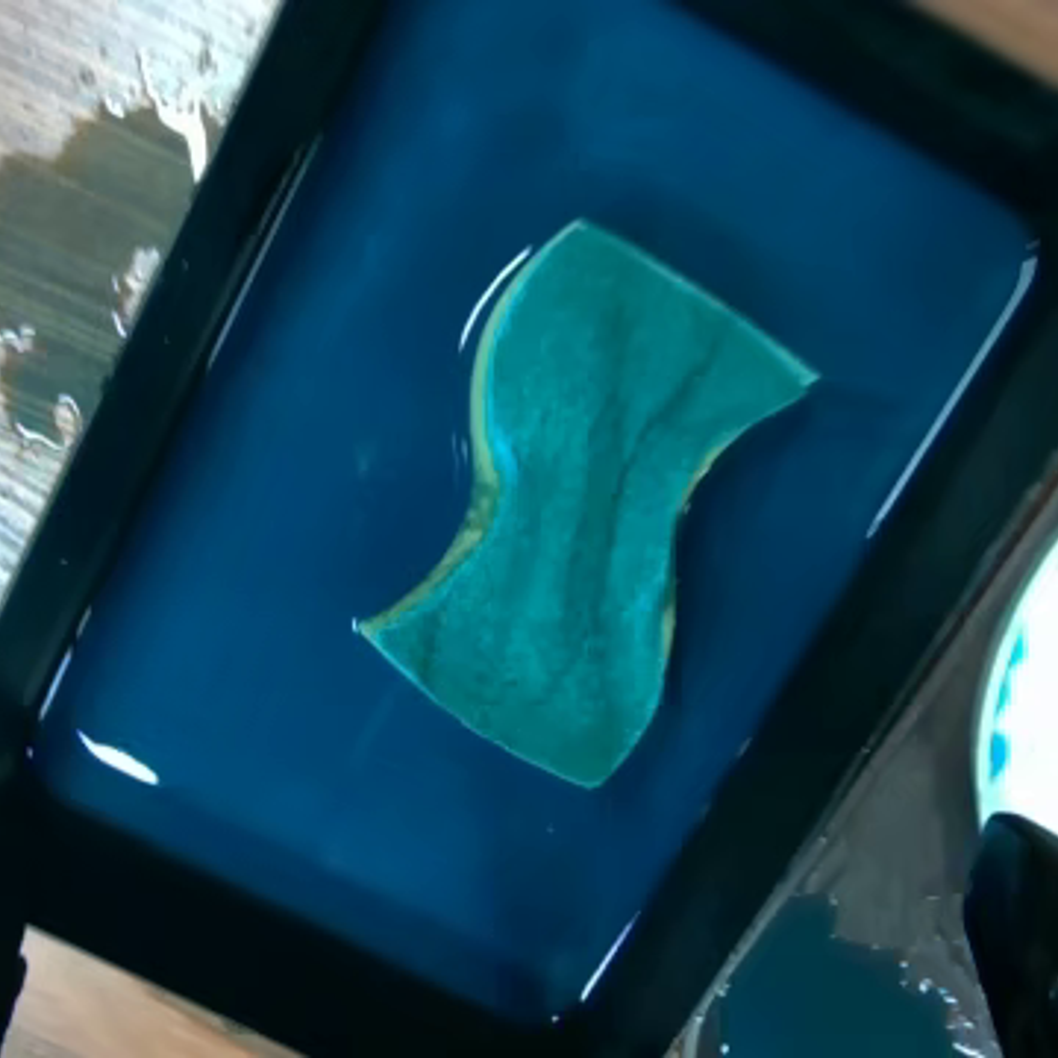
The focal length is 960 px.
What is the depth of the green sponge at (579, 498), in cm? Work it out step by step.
Physical size: about 11.2 cm
Endpoints: (470, 726), (683, 281)
Size in pixels = sqrt((683 - 470)^2 + (726 - 281)^2) = 493 px
Distance = focal length * physical size / size in pixels = 960 * 11.2 / 493 = 21.8 cm
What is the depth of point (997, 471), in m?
0.23
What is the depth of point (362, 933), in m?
0.26
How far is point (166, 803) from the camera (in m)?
0.26
